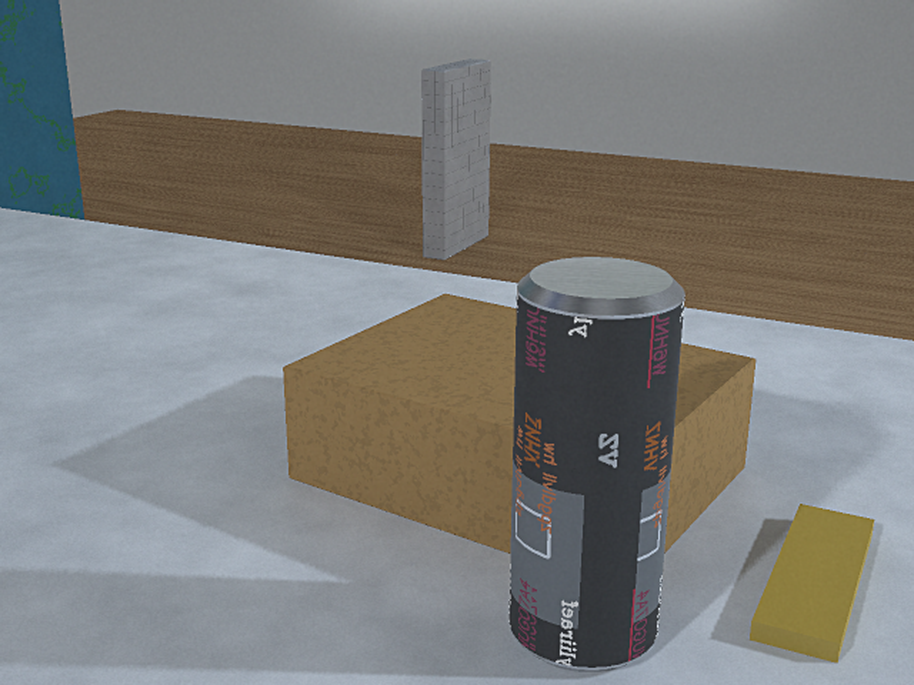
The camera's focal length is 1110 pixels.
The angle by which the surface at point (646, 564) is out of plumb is 0°.
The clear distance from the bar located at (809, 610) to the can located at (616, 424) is 33 mm.
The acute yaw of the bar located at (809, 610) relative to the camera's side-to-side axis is 64°.
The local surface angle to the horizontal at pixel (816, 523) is 0°.
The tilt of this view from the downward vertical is 70°.
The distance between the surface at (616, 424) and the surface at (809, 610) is 120 mm.
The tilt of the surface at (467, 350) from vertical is 90°.
